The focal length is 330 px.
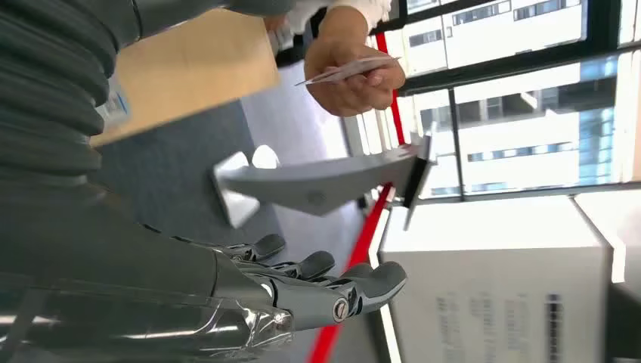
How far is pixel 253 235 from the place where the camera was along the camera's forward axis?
1949 millimetres

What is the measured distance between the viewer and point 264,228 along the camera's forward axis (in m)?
2.04
